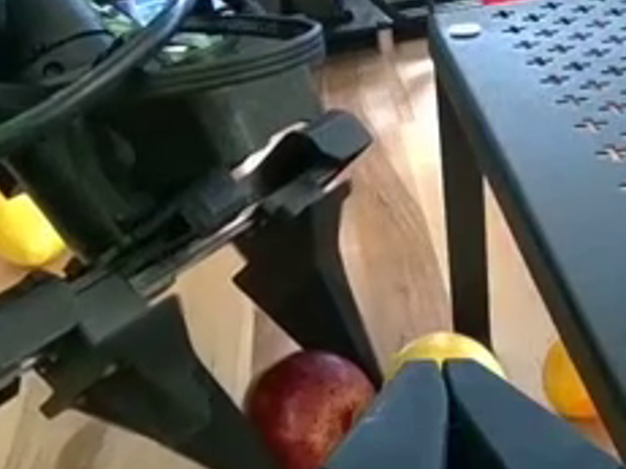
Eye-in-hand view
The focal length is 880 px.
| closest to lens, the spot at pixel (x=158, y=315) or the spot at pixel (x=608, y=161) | the spot at pixel (x=608, y=161) |
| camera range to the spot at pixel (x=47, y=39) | 28cm |
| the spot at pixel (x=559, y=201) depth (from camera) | 17cm |
